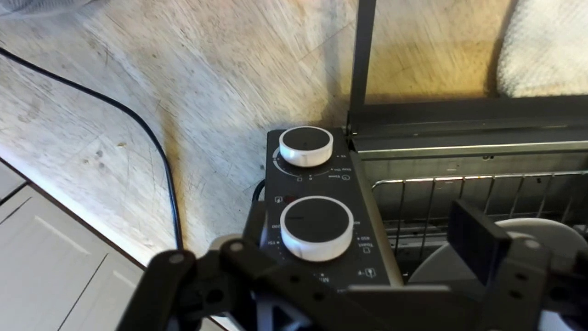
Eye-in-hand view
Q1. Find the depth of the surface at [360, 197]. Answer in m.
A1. 0.229 m

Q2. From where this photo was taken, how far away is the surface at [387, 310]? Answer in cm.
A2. 8.8 cm

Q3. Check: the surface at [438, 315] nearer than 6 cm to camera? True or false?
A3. false

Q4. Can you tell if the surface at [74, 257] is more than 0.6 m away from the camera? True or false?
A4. true

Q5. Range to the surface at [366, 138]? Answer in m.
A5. 0.302 m

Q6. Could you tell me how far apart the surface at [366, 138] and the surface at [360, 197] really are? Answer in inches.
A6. 3.5 in

